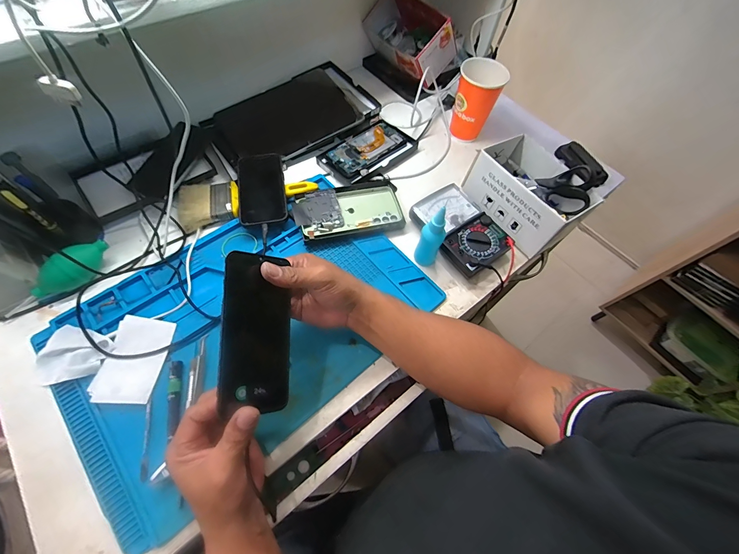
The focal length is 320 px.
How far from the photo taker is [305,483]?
0.389 m

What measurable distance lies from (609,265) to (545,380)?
54.59 inches

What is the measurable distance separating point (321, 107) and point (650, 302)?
1253mm

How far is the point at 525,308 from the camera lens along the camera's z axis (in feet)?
4.424

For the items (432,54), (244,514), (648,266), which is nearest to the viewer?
(244,514)

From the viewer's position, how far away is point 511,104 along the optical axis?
72.3cm

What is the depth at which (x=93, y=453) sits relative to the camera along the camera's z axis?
369mm

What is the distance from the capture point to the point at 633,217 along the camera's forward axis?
128.3 centimetres

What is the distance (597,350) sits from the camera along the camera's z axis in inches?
49.11

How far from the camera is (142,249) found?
0.498 m

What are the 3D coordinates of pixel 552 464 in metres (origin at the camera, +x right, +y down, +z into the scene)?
(0.146, 0.150, 0.257)

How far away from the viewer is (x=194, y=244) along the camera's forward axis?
49.8 cm

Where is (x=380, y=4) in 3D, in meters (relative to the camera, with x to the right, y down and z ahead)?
(0.025, -0.605, 0.713)

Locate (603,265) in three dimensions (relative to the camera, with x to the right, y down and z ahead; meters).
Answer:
(1.030, -0.051, 1.415)

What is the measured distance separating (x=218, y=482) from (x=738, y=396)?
1264 millimetres

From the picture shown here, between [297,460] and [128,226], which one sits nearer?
[297,460]

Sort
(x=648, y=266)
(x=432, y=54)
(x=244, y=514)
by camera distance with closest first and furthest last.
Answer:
1. (x=244, y=514)
2. (x=432, y=54)
3. (x=648, y=266)

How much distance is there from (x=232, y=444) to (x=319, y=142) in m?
0.511

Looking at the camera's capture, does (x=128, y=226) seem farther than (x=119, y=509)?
Yes

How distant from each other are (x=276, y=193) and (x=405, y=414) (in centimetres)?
46.1

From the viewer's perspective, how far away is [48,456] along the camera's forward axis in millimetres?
369

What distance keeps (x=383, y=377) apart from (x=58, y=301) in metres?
0.474
